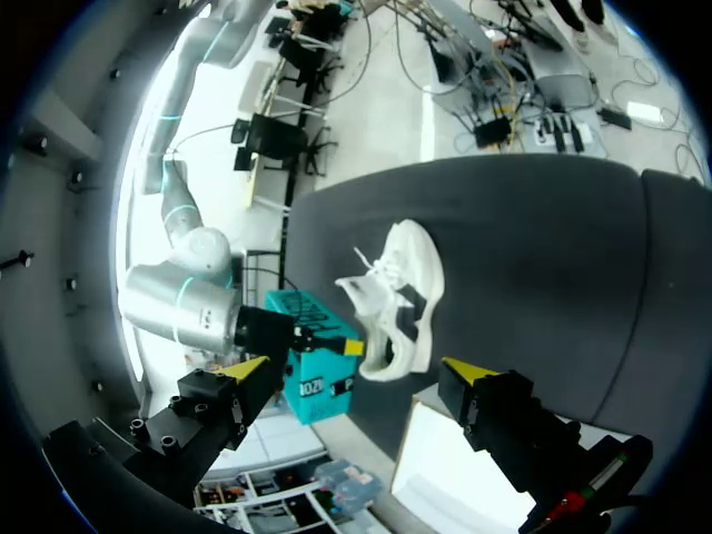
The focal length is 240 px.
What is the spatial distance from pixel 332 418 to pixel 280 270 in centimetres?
216.9

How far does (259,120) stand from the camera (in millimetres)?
1775

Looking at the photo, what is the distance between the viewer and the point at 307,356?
50.9 cm

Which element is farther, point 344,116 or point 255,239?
point 255,239

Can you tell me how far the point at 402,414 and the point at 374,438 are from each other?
168 millimetres

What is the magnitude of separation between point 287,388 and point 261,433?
109.99 inches

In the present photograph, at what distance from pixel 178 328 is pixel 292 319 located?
16.0 centimetres

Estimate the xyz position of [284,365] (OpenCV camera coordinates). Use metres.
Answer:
(-0.098, 0.122, 0.285)

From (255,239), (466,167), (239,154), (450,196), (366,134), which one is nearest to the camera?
(466,167)

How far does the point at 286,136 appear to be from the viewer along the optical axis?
2.01 m

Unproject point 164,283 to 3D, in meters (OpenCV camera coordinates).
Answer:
(-0.258, 0.012, 0.235)

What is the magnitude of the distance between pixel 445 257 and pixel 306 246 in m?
0.61

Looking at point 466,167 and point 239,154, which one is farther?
point 239,154

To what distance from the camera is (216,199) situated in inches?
102.67

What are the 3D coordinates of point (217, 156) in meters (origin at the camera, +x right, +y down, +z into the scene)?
(-1.897, -1.590, 2.476)

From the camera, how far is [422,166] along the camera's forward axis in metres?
0.42

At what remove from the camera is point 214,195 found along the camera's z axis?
2580 mm

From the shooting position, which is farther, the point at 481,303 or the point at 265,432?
the point at 265,432

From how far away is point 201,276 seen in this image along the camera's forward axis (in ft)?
0.98

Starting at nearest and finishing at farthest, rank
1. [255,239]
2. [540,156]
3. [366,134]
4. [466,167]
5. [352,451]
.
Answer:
[540,156], [466,167], [366,134], [352,451], [255,239]

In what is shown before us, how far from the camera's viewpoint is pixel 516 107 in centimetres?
64.8

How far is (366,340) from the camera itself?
57.1 cm

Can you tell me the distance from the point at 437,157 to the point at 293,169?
2.57 m
